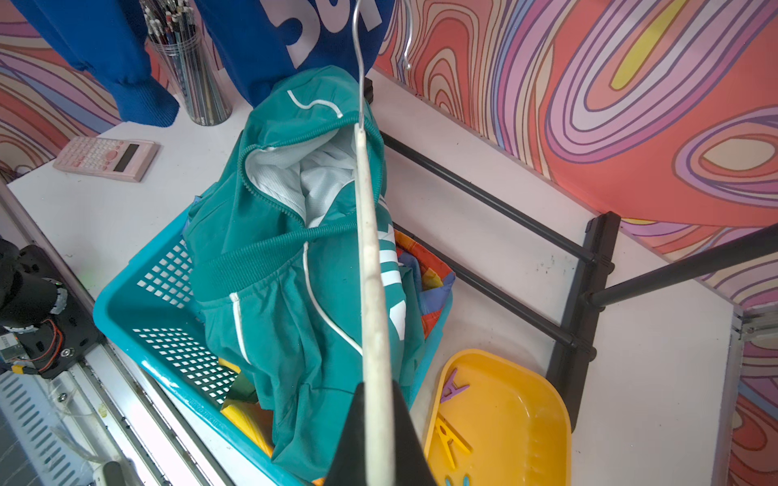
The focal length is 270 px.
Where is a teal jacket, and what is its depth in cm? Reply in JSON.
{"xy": [249, 297], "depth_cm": 20.1}
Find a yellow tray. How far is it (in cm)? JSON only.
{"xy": [506, 419], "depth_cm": 38.1}
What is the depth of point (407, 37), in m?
0.60
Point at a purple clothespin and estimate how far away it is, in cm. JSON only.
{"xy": [449, 389], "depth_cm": 39.0}
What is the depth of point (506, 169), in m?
0.60
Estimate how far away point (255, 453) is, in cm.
25.1
